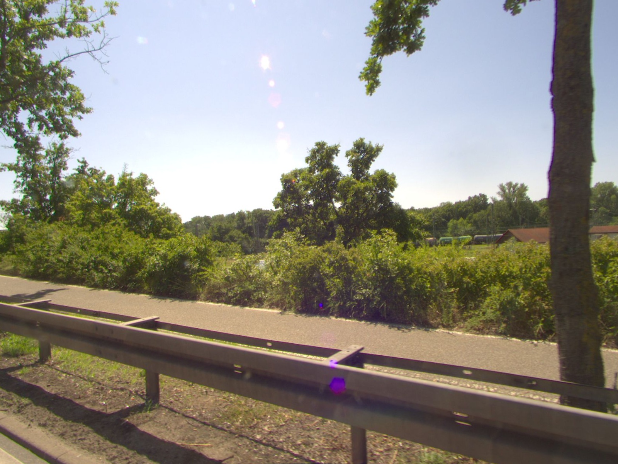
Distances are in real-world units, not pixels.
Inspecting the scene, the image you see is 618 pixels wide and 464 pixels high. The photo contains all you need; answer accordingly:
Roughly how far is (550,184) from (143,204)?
15798 mm

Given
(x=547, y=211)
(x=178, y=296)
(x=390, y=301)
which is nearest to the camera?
(x=547, y=211)

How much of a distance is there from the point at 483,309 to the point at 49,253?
13.1 meters

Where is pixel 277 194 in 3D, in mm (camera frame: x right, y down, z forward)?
(-1083, -1242, 13056)

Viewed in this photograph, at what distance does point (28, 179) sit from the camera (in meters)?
18.9

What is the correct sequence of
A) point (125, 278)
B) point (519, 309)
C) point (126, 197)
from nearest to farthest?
point (519, 309) < point (125, 278) < point (126, 197)

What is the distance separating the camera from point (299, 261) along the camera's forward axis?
691 centimetres

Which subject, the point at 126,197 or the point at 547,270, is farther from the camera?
the point at 126,197

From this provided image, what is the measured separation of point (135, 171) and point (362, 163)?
9.96m

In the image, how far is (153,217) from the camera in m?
15.2

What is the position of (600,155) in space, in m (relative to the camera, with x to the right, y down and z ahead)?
(1.67, -0.42, 2.21)

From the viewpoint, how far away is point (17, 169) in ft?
59.9

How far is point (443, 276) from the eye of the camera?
6348 mm

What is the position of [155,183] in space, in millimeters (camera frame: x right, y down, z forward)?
(-7276, -2191, 17864)

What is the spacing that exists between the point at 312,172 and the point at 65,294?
8.76 meters

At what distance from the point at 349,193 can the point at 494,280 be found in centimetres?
661

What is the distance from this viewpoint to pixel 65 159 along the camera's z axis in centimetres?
2038

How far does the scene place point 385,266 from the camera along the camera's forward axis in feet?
19.8

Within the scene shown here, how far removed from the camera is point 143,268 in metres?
9.32

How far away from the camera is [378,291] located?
6.04 metres

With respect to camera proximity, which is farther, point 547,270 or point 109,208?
point 109,208

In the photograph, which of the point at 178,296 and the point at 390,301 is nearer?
the point at 390,301

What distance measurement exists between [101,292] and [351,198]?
735cm
